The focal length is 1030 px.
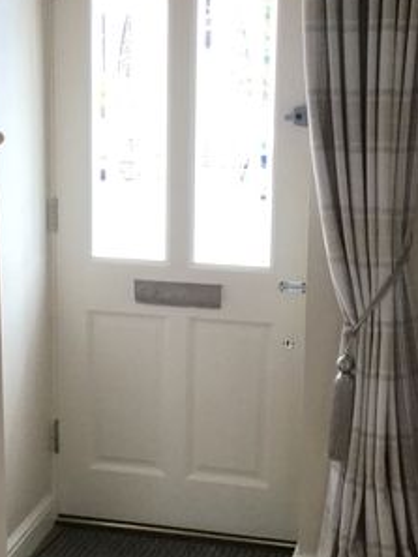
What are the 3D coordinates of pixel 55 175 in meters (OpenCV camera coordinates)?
(-0.52, -0.35, 3.49)

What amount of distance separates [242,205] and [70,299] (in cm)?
69

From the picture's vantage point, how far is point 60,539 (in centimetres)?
360

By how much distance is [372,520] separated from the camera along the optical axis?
9.87ft

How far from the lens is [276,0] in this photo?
3.21 metres

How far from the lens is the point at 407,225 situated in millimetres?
2928

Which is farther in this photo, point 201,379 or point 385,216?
point 201,379

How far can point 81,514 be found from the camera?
146 inches

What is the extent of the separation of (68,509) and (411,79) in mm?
1956

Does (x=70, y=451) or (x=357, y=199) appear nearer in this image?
(x=357, y=199)

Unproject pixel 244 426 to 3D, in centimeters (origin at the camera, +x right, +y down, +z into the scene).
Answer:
(12, 50, 351)

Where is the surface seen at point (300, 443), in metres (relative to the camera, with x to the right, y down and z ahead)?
(0.29, 0.53, 3.31)

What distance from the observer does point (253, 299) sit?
135 inches

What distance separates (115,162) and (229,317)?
0.65m

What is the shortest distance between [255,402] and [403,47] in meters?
1.30

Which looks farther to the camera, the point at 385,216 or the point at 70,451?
the point at 70,451

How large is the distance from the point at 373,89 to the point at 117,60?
943mm

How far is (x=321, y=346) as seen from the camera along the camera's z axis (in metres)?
3.13

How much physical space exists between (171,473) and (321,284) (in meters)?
0.96

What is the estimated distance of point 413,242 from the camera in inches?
119

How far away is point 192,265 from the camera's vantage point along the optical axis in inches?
136
